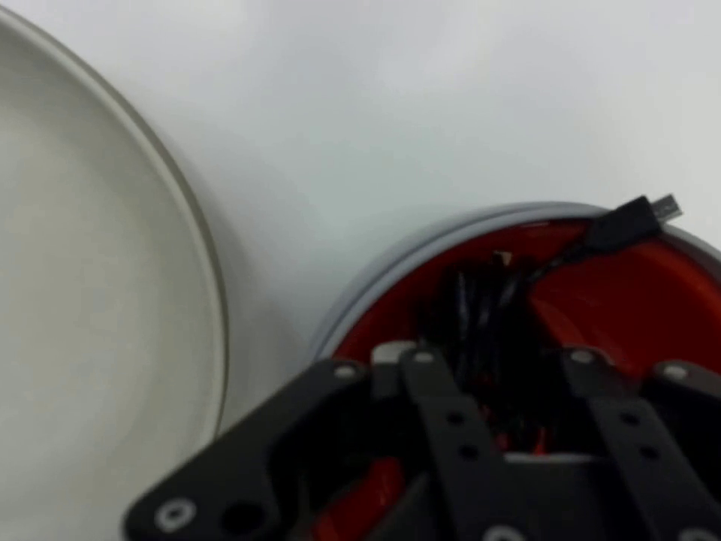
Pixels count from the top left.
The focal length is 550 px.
<question>In terms of distance from the camera, by what margin does the white table seen at (414, 113) exceed the orange bowl seen at (686, 316), in centimetres? Leave out the unit.</question>
<answer>3.2</answer>
<question>How far is it from the orange bowl seen at (686, 316) over to the wider beige-grey bowl seen at (40, 264), in centimetres? Leave out the unit.</question>
<answer>23.5</answer>
<question>When you look at this picture and think about how far things are from the camera, which would you say is nearer, point (277, 435) or the wider beige-grey bowl seen at (40, 264)?</question>
<answer>point (277, 435)</answer>
<question>what is distance of point (416, 516) to the camera
Measure in centimetres. Leave out the unit.</question>
<answer>8.3</answer>
<question>What is the depth value of point (391, 185), in centimetres? Leave out the unit.</question>
<answer>22.8</answer>
